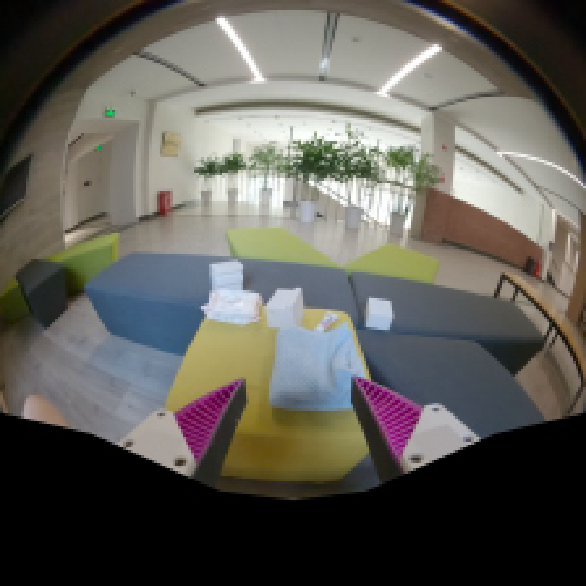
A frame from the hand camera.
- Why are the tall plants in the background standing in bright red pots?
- The pots of the tall plants are white or pale, not bright red.
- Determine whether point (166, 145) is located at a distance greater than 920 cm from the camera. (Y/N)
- N
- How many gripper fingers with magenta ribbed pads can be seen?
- Two
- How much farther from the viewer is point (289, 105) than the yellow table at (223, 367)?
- 403 cm
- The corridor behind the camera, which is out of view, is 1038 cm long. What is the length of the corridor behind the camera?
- The corridor behind the camera is 1038 cm long.
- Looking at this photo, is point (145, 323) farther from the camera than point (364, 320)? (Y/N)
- Y
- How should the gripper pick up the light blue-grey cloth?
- Pinch a fold or edge of the cloth gently and lift it slowly so it doesn't drag other things along.
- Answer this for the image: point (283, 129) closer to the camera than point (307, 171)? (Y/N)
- N
